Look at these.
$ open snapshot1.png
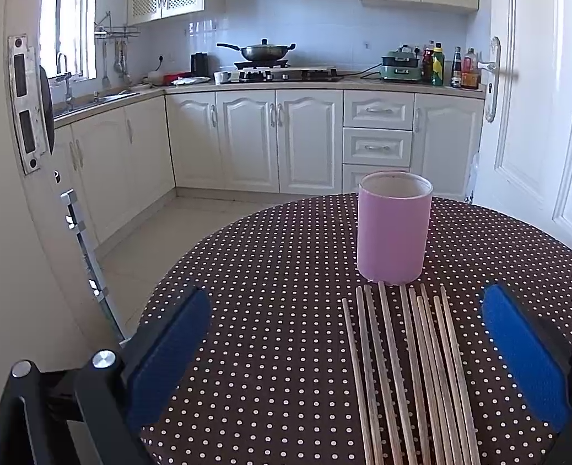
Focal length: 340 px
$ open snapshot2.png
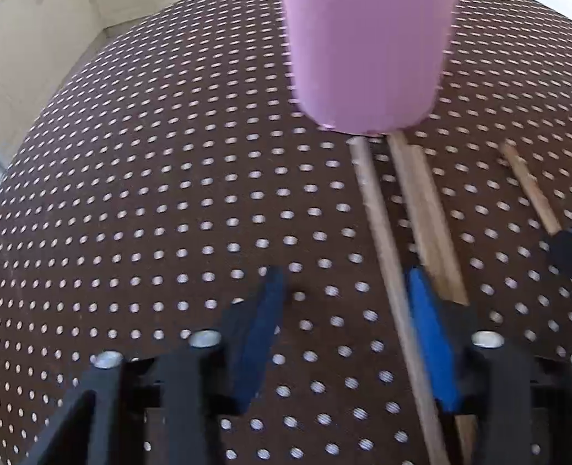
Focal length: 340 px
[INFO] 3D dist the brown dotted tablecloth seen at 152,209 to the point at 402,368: 125 millimeters.
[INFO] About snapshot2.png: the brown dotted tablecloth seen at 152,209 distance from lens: 152 millimeters.
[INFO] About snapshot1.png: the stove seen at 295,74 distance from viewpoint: 1925 millimeters.
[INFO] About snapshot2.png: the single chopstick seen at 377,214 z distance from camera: 132 millimeters.
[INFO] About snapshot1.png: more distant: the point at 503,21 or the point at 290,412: The point at 503,21.
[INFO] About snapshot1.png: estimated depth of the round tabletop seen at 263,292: 377 millimeters.
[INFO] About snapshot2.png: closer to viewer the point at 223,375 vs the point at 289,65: The point at 223,375.
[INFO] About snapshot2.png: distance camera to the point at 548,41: 176 millimeters.
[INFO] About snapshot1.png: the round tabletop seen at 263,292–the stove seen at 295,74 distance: 1857 millimeters.
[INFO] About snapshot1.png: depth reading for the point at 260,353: 299 millimeters.
